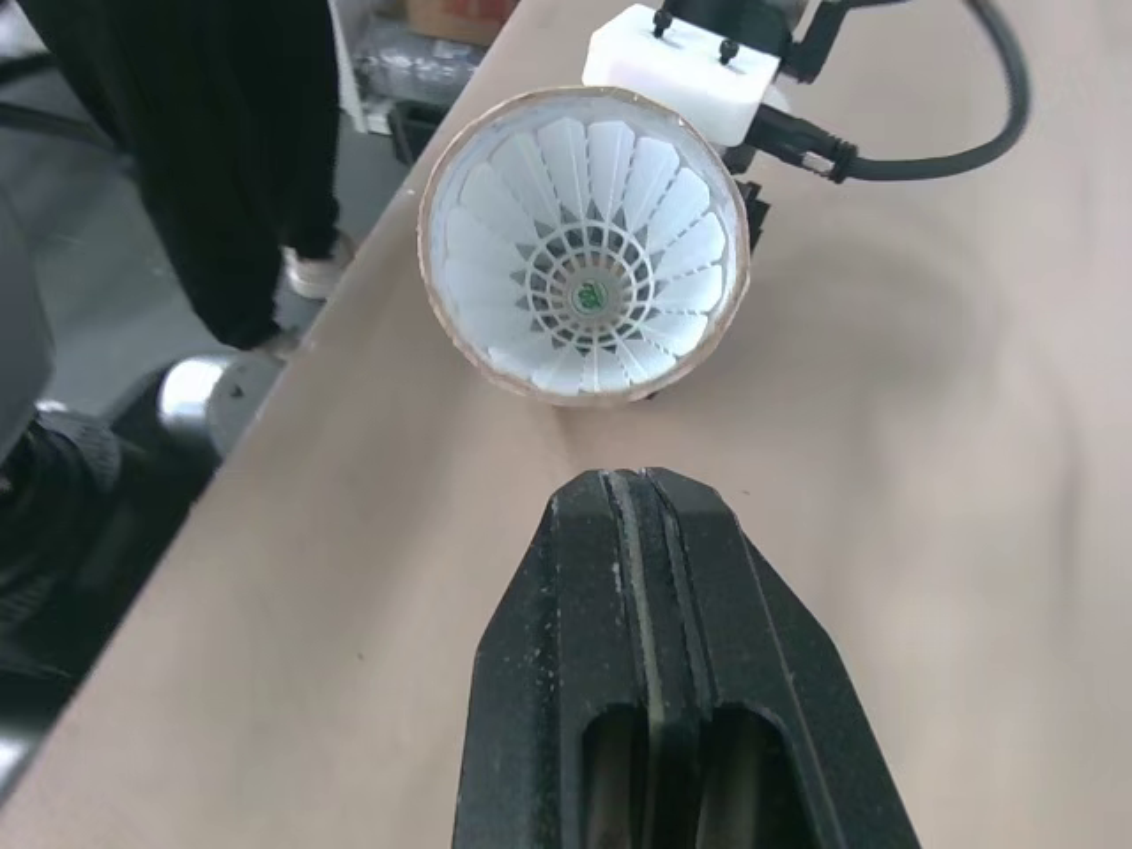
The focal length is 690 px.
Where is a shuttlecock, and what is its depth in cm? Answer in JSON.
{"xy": [584, 230], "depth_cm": 19.3}
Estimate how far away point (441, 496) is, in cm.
26.1
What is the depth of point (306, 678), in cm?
22.7
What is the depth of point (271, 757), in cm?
21.4
